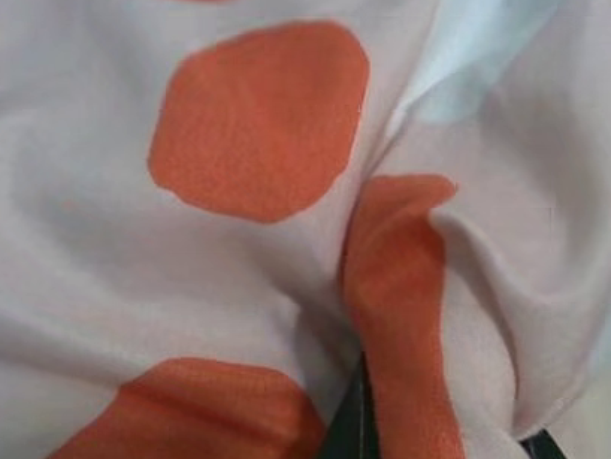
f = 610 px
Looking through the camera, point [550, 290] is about 7 centimetres away.
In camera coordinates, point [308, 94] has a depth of 10 centimetres.
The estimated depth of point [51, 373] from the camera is 9 centimetres.
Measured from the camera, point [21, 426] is 9 centimetres away.
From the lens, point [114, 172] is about 10 centimetres away.
